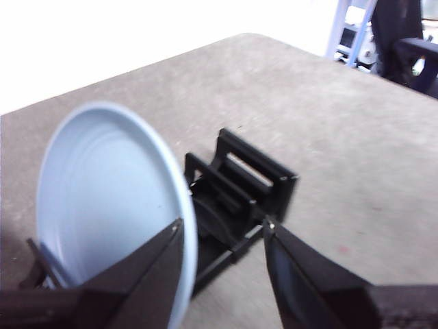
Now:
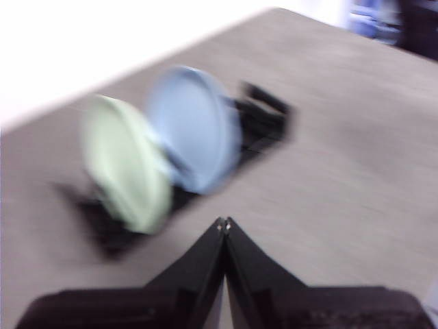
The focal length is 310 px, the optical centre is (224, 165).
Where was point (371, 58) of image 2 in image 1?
[376, 99]
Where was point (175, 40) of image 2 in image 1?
[119, 63]
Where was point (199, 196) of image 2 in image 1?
out of view
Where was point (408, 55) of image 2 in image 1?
[420, 97]
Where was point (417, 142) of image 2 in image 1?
out of view
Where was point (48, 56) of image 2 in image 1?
out of view
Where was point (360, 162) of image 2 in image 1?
[404, 267]
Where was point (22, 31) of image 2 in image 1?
out of view
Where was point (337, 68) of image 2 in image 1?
[337, 110]
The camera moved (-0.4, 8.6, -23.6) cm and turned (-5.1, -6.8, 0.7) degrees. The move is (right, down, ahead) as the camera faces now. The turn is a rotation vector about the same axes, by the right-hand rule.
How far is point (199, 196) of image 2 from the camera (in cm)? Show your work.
Match in image 1: out of view, so can't triangulate
Depth ≈ 52.4 cm
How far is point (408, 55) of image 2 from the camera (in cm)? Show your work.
Match in image 1: (420, 97)
Lens distortion: small
Corrected for the turn = (420, 97) rotated by (5.1, 6.8, -0.7) degrees = (481, 57)
Parallax in x = 481 - 408 = 73 px
Pixels from centre = 481 - 224 = 257 px
Depth = (focal length · move right - pixels from centre · move ahead) / parallax = (310 · (-0.4) - 257 · (-23.6)) / 73 = (-124 - (-6065.2)) / 73 = 5941.2 / 73 = 81.4 cm
